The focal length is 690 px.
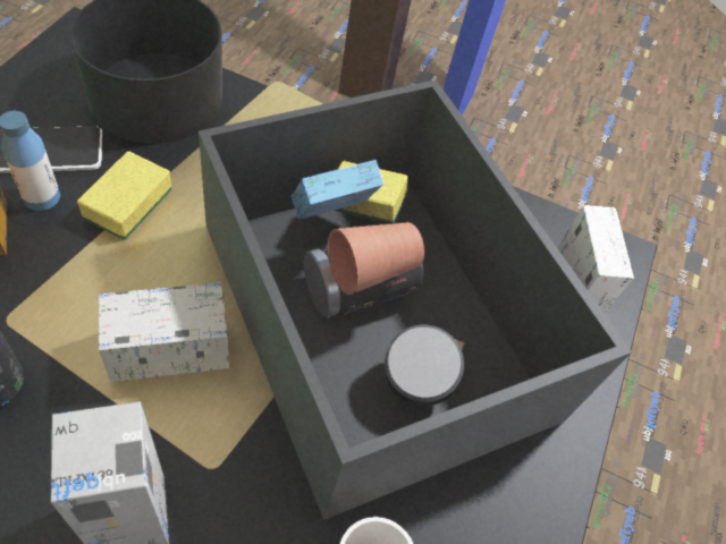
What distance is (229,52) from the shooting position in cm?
243.3

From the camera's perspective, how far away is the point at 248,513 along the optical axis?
27.51 inches

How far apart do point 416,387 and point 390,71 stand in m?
1.768

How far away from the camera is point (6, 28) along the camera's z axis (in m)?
2.352

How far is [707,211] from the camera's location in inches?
90.42

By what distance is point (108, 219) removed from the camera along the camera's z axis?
841 millimetres

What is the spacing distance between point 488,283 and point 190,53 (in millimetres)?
584

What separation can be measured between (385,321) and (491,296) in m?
0.134

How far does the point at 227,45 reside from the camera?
2.452m

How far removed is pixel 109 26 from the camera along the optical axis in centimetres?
99.1

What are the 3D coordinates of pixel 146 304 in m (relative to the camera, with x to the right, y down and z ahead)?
(-0.231, 0.035, 0.731)

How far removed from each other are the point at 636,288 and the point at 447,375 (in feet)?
1.127

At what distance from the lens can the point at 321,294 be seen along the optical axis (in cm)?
79.8

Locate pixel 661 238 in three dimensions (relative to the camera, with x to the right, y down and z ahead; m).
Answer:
(0.927, -0.103, 2.202)

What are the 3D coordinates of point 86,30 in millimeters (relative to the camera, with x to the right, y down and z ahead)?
(-386, -339, 953)

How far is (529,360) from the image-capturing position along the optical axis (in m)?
0.820

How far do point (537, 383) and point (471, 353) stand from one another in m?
0.205

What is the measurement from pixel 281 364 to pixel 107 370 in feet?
0.656
